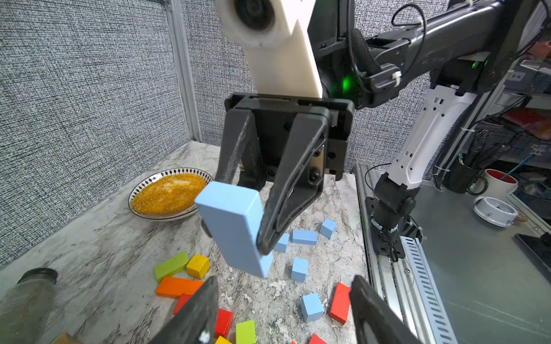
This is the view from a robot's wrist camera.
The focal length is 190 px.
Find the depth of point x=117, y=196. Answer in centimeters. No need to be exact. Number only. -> 52
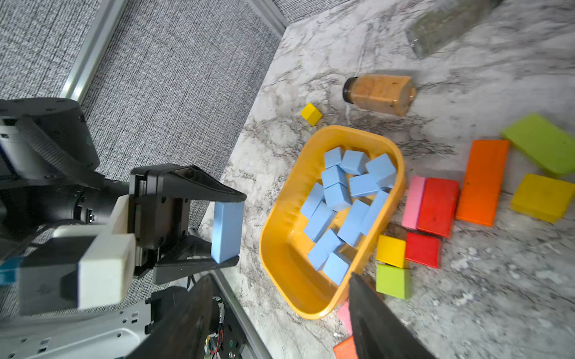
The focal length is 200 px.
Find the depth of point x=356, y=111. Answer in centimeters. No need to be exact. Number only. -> 39
